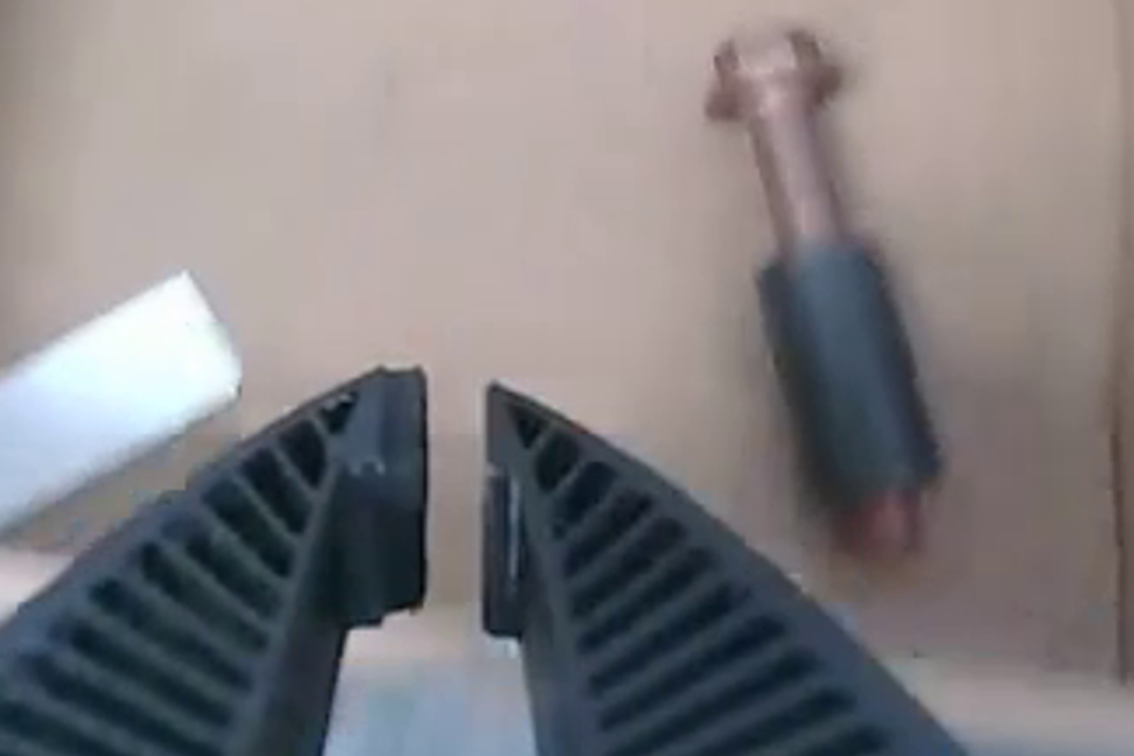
[request] Could the gripper sweep through the whole left half of the photo and hit the white strip?
[reply] yes
[request] Would pulling the white strip to the right bring it closer to the centre of the photo?
[reply] yes
